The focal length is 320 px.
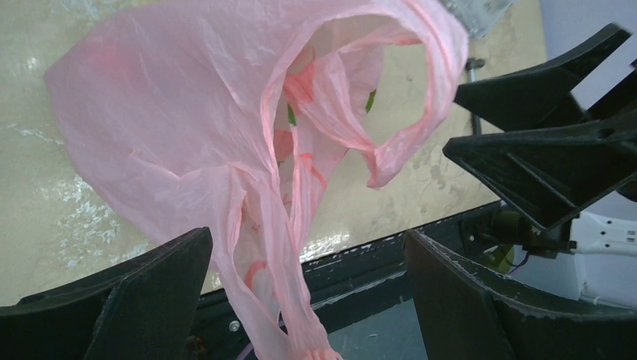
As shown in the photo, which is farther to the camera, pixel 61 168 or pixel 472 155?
pixel 61 168

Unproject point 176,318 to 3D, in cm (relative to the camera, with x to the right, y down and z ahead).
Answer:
(-5.1, 4.8, 11.2)

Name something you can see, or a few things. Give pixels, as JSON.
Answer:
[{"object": "bag", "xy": [225, 136]}]

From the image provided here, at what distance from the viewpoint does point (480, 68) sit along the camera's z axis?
646mm

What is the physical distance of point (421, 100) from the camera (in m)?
0.575

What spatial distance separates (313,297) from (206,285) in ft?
0.497

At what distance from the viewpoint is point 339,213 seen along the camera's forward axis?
496 millimetres

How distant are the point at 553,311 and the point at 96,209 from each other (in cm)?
42.2

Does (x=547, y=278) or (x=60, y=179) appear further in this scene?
(x=547, y=278)

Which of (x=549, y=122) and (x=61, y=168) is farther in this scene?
(x=61, y=168)

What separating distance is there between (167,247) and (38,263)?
0.335m

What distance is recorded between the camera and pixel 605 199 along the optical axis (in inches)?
28.23

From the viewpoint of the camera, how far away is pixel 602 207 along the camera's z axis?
725 millimetres

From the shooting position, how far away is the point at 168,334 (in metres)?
0.106

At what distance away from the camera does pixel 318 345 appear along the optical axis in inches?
8.06

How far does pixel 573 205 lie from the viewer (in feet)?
0.609

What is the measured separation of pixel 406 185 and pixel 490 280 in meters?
0.478

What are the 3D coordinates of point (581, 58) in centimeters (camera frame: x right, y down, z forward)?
(19.0, -9.1, 23.5)
